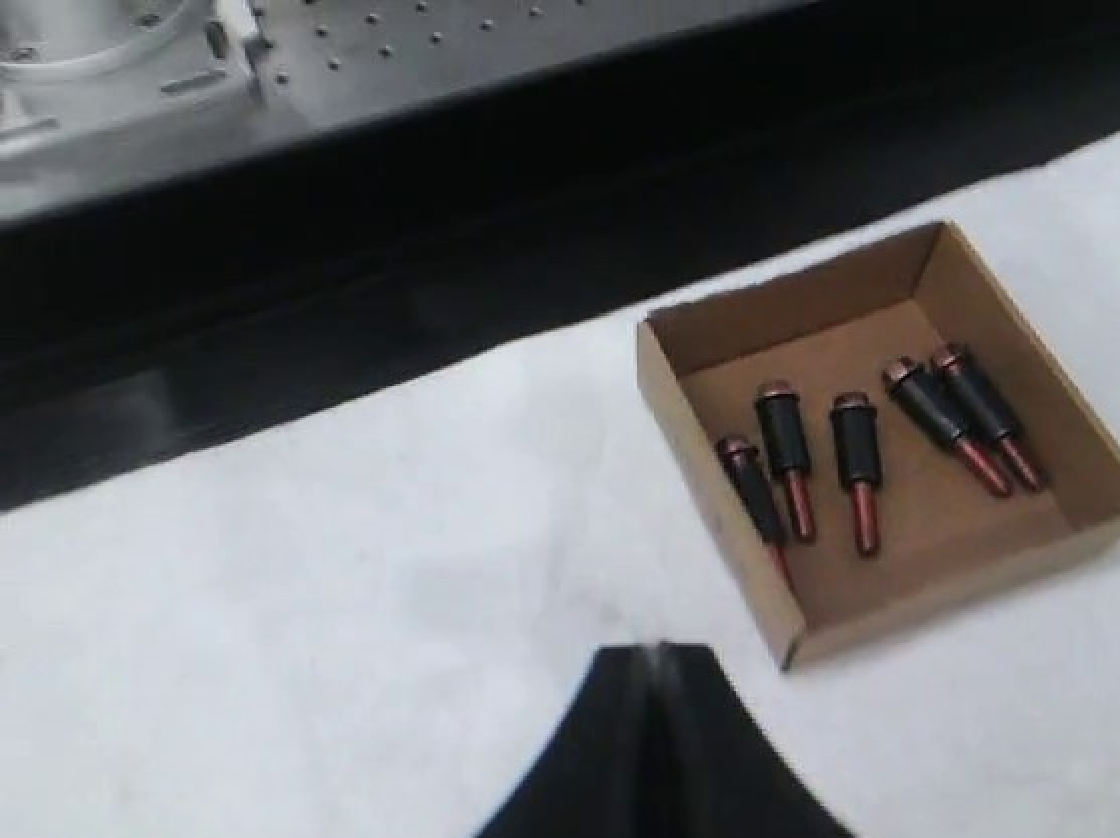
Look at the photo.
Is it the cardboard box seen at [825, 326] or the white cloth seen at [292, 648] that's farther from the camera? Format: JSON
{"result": "cardboard box"}
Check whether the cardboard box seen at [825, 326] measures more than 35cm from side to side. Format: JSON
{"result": false}
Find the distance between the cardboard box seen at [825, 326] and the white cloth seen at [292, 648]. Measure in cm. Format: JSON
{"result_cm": 27.2}
